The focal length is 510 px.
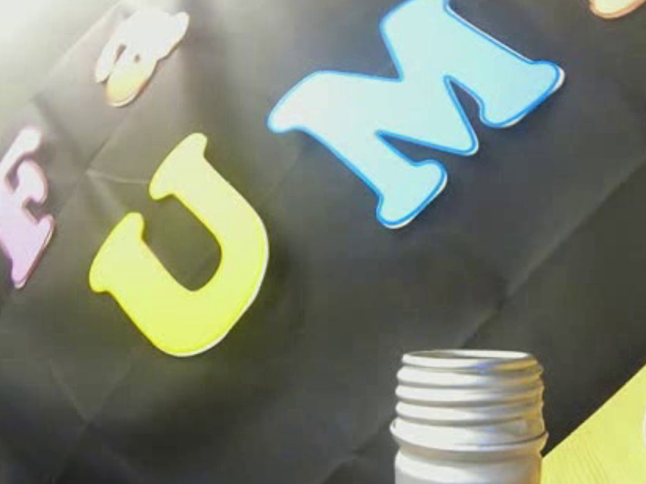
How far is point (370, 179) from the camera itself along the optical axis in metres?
0.68

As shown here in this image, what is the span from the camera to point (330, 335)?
0.66 metres

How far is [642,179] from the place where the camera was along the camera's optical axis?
1.842 ft

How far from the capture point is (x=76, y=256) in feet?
2.79

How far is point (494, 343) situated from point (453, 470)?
0.55 metres

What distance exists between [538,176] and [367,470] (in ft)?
1.63

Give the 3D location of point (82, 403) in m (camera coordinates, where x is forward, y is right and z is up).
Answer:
(0.797, -0.440, -0.281)

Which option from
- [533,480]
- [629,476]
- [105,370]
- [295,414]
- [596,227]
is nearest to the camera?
[533,480]

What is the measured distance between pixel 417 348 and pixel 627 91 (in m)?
0.49

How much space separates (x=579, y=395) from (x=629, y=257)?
21.0 centimetres

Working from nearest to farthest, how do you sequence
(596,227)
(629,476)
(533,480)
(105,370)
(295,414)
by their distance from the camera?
1. (533,480)
2. (629,476)
3. (596,227)
4. (295,414)
5. (105,370)

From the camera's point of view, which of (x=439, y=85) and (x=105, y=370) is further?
(x=105, y=370)

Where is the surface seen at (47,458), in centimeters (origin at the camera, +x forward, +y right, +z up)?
(81.9, -57.0, -41.3)

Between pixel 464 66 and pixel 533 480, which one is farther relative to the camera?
pixel 464 66

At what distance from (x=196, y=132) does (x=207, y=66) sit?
5.70 inches

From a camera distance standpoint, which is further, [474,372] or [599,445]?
[599,445]

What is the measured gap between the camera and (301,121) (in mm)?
730

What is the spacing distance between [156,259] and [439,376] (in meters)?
0.75

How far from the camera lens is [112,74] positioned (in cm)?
92.6

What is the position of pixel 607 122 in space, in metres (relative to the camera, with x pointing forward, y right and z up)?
(0.589, 0.350, 0.201)

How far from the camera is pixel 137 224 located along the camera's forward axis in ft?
2.64

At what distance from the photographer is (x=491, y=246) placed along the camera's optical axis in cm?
60.9

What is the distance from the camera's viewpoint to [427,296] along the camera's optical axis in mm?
626
